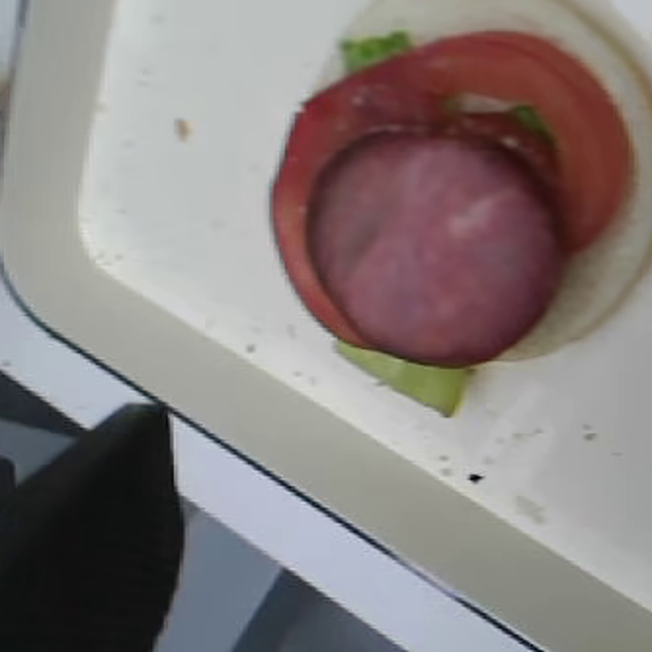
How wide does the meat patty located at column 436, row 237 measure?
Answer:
0.060 m
